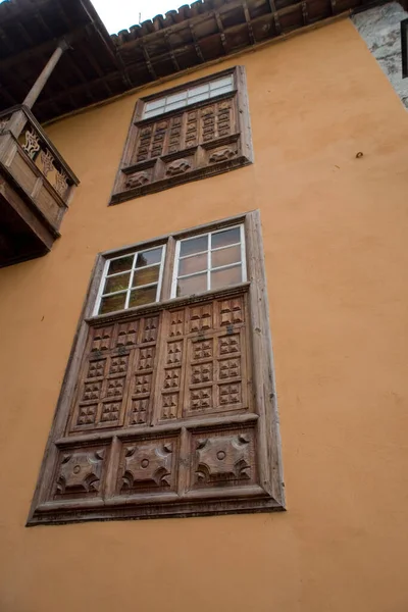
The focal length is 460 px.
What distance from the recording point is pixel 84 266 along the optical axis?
4.99 m

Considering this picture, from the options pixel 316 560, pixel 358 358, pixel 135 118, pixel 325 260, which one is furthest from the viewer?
pixel 135 118

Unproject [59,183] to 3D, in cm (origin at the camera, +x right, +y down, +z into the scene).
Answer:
(-188, -160, 599)

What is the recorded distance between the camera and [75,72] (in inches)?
299

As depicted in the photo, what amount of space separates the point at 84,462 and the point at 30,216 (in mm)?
2940

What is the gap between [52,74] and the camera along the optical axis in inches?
302

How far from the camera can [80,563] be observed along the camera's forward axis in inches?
116

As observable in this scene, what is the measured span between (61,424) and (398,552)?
253 cm

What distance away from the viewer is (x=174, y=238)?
482 centimetres

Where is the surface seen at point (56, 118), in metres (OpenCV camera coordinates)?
(-2.56, -3.25, 7.96)

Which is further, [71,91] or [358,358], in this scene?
[71,91]

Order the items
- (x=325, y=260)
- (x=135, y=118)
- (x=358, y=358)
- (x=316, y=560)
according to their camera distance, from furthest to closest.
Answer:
(x=135, y=118) > (x=325, y=260) > (x=358, y=358) > (x=316, y=560)

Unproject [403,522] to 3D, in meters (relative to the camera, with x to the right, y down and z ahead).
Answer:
(1.08, 1.17, 2.48)

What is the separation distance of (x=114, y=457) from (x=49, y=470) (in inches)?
21.4

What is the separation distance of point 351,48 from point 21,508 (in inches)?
258

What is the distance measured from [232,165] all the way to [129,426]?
3.22 m

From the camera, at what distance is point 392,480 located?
2.64m

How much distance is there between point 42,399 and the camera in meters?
3.94

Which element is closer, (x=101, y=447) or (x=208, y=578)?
(x=208, y=578)

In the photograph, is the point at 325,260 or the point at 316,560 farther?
the point at 325,260

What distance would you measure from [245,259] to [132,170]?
8.74 ft

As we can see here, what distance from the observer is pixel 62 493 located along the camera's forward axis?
334cm

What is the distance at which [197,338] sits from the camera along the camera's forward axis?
12.4 ft
